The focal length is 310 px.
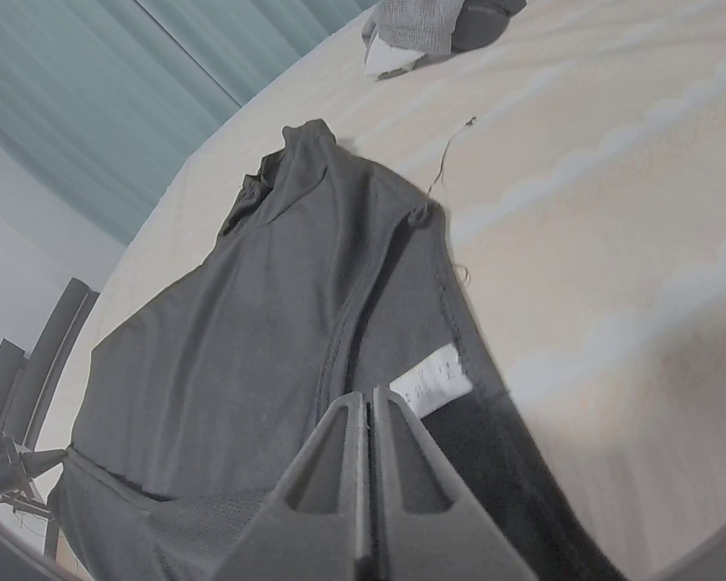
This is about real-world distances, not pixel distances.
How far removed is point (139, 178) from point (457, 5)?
2.172m

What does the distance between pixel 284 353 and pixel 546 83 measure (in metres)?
0.234

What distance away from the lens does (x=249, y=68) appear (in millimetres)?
1186

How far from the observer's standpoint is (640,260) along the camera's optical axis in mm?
88

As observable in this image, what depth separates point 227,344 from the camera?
21.6 centimetres

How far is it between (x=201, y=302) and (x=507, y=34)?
380 millimetres

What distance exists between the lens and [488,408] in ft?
0.335

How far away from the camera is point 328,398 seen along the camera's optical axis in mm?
141

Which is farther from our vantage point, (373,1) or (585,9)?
(373,1)

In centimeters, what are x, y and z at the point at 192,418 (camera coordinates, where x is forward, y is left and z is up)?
(19.6, 11.8, -9.3)

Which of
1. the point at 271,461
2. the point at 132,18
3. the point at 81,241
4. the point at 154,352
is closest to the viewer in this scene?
the point at 271,461

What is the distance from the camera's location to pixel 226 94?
1279mm

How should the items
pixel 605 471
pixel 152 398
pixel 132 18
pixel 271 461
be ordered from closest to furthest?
pixel 605 471
pixel 271 461
pixel 152 398
pixel 132 18

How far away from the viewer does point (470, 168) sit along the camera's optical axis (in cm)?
16.0

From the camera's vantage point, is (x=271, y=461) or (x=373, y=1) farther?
(x=373, y=1)

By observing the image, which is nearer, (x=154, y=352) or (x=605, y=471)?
(x=605, y=471)

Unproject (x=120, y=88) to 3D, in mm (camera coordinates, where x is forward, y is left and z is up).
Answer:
(1144, 1328, 1029)

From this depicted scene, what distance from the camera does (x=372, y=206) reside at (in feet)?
0.614

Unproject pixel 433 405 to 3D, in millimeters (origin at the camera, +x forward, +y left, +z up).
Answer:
(114, -26, -44)

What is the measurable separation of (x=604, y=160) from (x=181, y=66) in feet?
5.806

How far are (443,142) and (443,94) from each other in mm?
69

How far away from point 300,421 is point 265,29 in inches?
62.15

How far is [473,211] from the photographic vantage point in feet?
0.478
